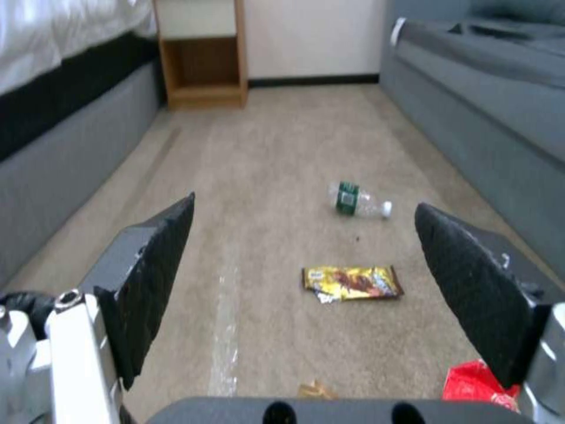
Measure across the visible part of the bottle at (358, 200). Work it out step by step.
Real size ≈ 17.8 cm
Edge pixels: (328, 195), (391, 206)
Apparent size = √((391 − 328)² + (206 − 195)²) = 64 px
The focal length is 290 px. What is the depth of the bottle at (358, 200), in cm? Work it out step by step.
Distance from the camera = focal length × real size / apparent size = 290 × 17.8 / 64 = 80.7 cm
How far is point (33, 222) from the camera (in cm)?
71.6
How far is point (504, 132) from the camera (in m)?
0.74
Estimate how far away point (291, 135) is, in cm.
125.8
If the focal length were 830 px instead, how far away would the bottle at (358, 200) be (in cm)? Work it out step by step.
Distance from the camera = focal length × real size / apparent size = 830 × 17.8 / 64 = 230.8 cm
